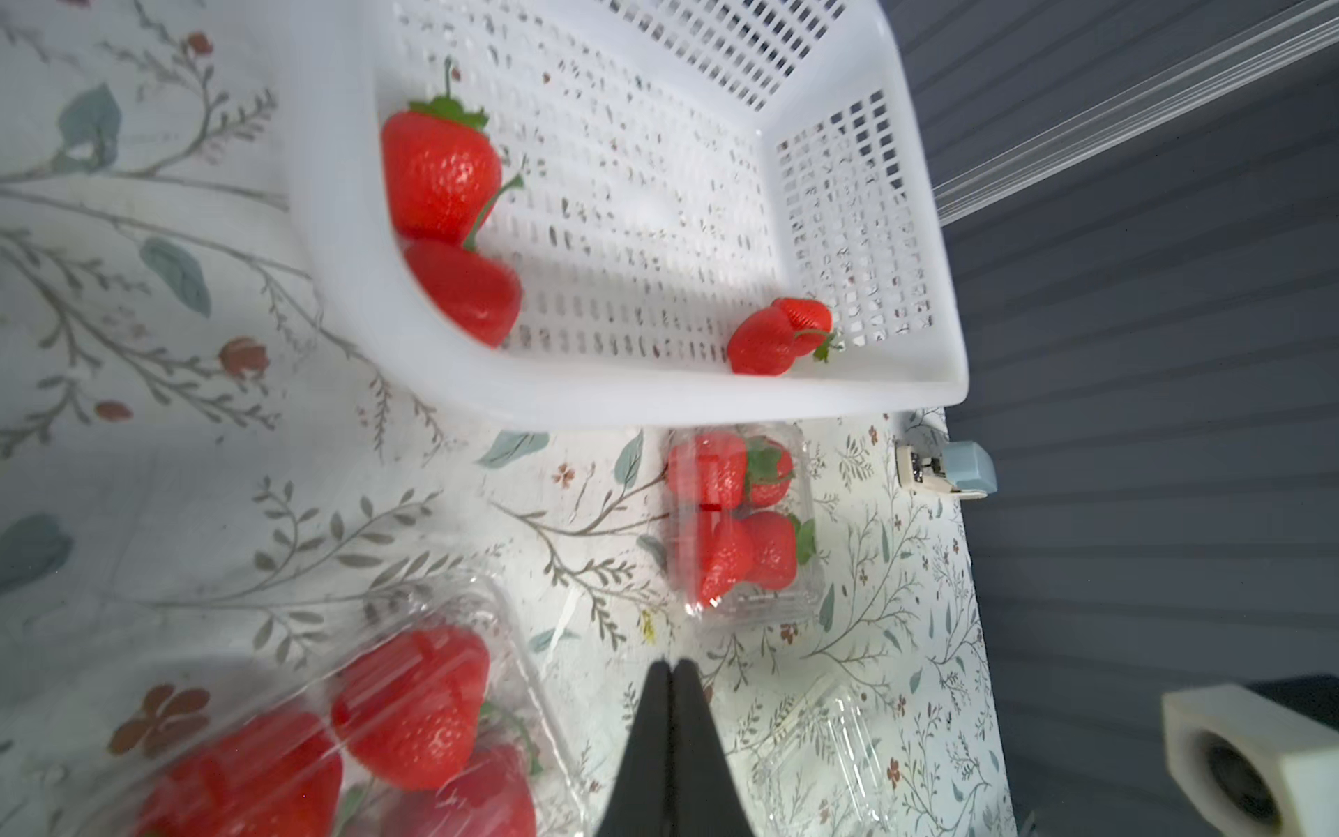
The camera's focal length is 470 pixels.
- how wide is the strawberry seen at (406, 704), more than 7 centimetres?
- no
